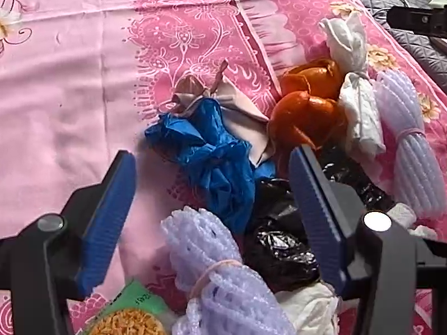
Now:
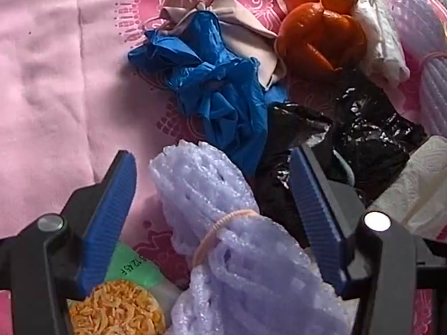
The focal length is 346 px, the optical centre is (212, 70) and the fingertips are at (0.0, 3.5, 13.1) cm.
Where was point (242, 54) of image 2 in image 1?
[239, 136]
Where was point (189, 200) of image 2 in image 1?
[189, 251]
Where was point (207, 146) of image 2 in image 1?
[205, 212]
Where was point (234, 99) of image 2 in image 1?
[230, 174]
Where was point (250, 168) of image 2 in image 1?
[240, 228]
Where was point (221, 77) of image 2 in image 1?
[220, 156]
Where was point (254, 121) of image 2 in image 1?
[244, 193]
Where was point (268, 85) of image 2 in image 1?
[257, 163]
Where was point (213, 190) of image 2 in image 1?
[208, 244]
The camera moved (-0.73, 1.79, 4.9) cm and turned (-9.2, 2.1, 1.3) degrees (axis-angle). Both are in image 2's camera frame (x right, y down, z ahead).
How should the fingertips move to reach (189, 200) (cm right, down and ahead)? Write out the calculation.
In image 1: (189, 251)
Lens distortion: too large to triangulate
Depth by eye ~ 13.1 cm
Right of the camera ~ -0.9 cm
Down from the camera ~ 5.2 cm
Offset = (right, down, depth) - fingertips = (-0.9, 5.2, 13.1) - (0.0, 3.5, 13.1) = (-0.9, 1.7, 0.0) cm
Between the fingers? maybe
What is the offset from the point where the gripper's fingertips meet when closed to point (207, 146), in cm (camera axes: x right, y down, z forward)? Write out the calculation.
In image 1: (205, 212)
Lens distortion: small
Without the rotation = (205, 212) rotated by (9.2, -2.1, -1.3) degrees = (195, 151)
Shift in x = 195 - 207 = -12 px
Pixels from centre = 195 - 212 = -17 px
Depth = (focal length * move right - pixels from centre * move ahead) / shift = (346 * (-0.73) - (-17) * 4.9) / (-12) = (-252.58 - (-83.3)) / (-12) = -169.28 / (-12) = 14.1 cm
Right of the camera = (x - centre x) * depth / focal length = (207 - 212) * 14.1 / 346 = -0.2 cm
Down from the camera = (y - centre y) * depth / focal length = (146 - 70) * 14.1 / 346 = 3.1 cm
Offset = (right, down, depth) - fingertips = (-0.2, 3.1, 14.1) - (0.0, 3.5, 13.1) = (-0.2, -0.4, 1.0) cm
Between the fingers? maybe
